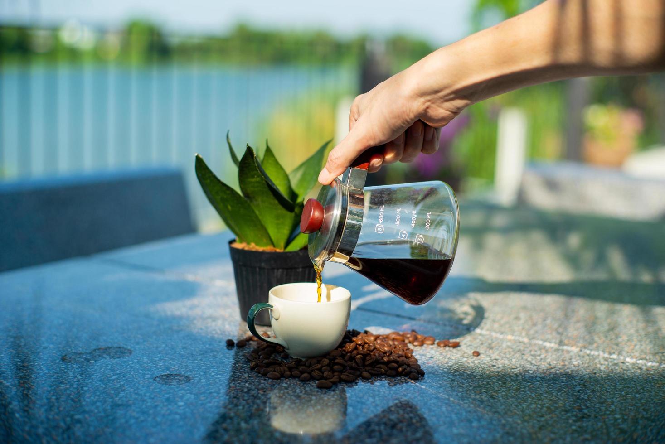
In this picture, how far from the camera is the glass coffee carafe at pixel x=385, y=233? Answer in a sentence. Answer: I'd say 97.3 centimeters.
camera to the black plastic pot at pixel x=267, y=275 distance pls
Tell me briefly. Answer: Close to 108.8 centimeters.
I'd like the distance from the camera to the pile of coffee beans at pixel x=347, y=359. Tell me briefly. Answer: Maybe 99.5 centimeters.
Judge whether the white ceramic cup at pixel x=304, y=318 lies more than 60 centimeters away from the camera. Yes or no? Answer: Yes.
What distance is the potted plant at pixel x=263, y=220 from the camera at? Tell me briefly. Answer: Estimated at 109.8 centimeters.
